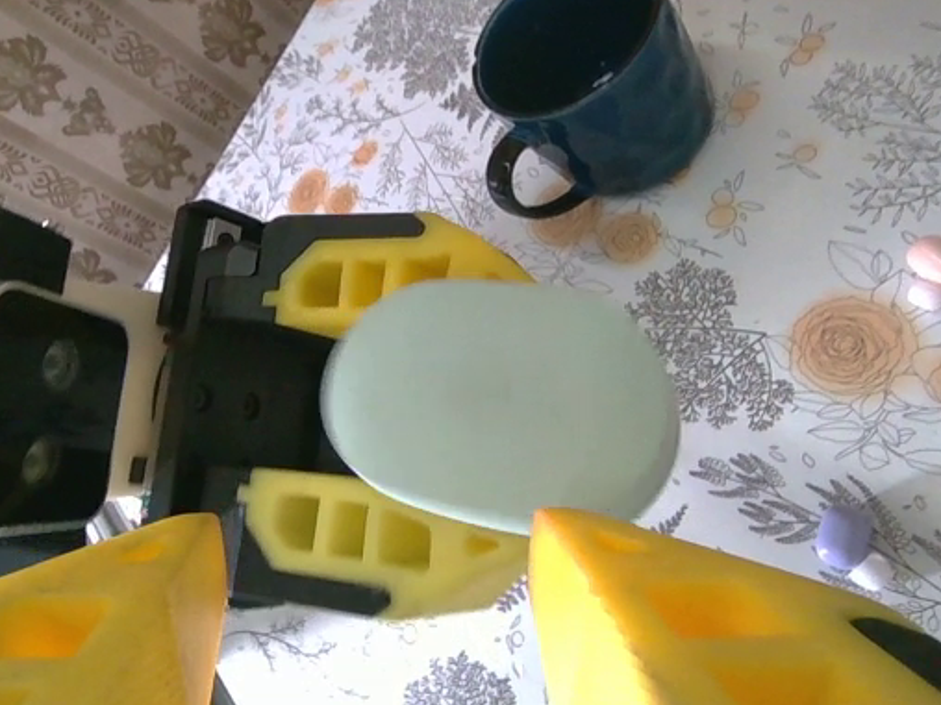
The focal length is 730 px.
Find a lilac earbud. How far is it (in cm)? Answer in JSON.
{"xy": [847, 530], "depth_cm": 24.1}
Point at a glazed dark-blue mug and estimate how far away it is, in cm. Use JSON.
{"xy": [588, 63], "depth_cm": 37.6}
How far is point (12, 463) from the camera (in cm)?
12.3
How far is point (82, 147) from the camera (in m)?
0.655
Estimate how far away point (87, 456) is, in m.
0.140
